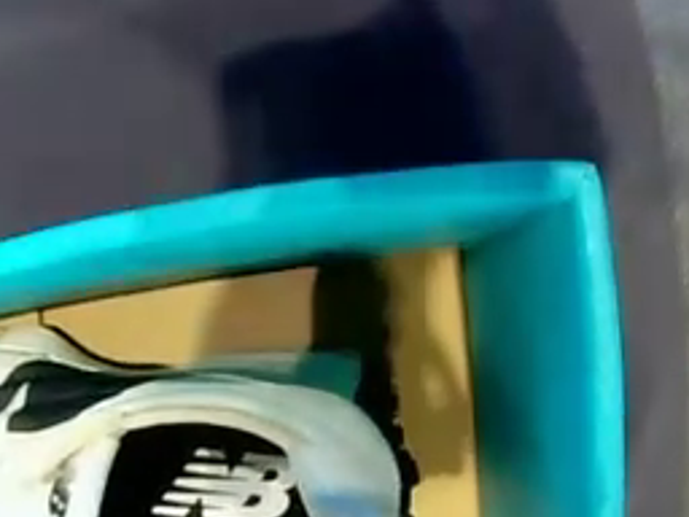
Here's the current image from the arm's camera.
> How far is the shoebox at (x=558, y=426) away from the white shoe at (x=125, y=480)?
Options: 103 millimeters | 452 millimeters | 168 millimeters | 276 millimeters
168 millimeters
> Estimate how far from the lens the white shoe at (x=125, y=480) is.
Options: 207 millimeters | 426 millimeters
207 millimeters
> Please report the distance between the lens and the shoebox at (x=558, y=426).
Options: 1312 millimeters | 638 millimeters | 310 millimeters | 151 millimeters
151 millimeters
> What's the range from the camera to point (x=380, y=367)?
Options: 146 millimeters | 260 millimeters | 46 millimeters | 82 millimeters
260 millimeters
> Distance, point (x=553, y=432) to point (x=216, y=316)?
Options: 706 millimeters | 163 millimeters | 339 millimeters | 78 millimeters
163 millimeters
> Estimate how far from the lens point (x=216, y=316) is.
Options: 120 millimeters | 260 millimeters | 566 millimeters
260 millimeters
